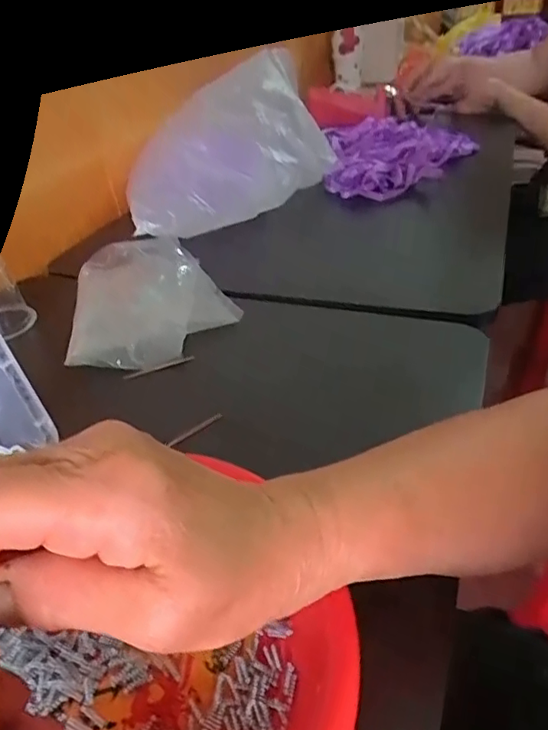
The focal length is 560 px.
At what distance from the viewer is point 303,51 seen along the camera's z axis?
1.317 meters

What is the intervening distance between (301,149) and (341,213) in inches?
3.80

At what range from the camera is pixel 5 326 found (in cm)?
55.1

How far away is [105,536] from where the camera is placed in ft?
0.511

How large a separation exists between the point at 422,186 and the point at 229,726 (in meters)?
0.675

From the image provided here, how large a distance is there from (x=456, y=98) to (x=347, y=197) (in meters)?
0.515

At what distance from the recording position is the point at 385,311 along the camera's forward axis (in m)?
0.498

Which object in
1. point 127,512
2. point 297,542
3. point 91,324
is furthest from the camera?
point 91,324

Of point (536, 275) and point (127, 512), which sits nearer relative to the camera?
point (127, 512)

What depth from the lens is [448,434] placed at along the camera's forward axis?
0.933ft

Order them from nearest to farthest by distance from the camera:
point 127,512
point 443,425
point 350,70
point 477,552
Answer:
point 127,512
point 477,552
point 443,425
point 350,70

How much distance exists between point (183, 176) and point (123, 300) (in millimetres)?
202

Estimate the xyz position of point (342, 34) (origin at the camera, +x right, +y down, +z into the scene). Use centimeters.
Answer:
(14.7, -71.1, 119.7)

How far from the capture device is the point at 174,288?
0.546m

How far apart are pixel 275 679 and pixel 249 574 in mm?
99

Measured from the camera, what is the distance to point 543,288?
1105mm

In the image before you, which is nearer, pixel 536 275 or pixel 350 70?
pixel 536 275

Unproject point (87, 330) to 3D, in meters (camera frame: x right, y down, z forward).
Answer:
(-0.157, -0.029, 0.471)

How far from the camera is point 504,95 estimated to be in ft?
3.158

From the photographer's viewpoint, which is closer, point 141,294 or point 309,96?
point 141,294

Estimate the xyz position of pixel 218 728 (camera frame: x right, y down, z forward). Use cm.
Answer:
(-2.3, 14.9, 22.9)

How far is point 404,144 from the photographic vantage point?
0.847m

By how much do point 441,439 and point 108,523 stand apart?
0.180 m
